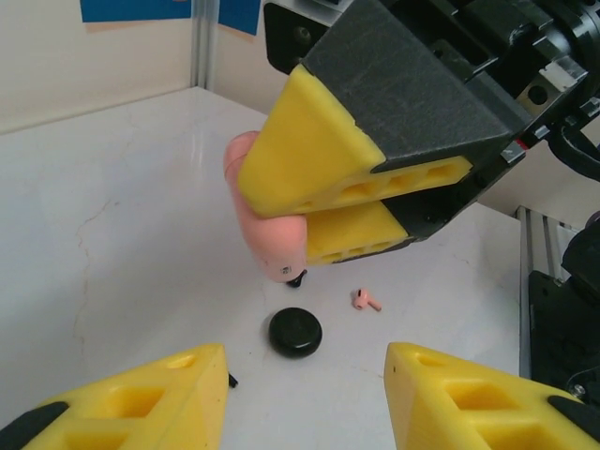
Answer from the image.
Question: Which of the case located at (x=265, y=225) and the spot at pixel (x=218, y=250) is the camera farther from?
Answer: The spot at pixel (x=218, y=250) lies farther out.

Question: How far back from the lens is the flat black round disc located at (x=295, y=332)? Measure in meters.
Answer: Approximately 0.326 meters.

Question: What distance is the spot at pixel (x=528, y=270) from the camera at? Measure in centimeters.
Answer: Depth: 51.4 centimeters.

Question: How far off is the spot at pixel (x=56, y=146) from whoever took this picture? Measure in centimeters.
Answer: 51.1 centimeters from the camera.

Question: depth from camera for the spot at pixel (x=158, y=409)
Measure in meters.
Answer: The spot at pixel (x=158, y=409) sits about 0.060 meters away.

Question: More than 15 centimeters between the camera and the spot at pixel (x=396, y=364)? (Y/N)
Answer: N.

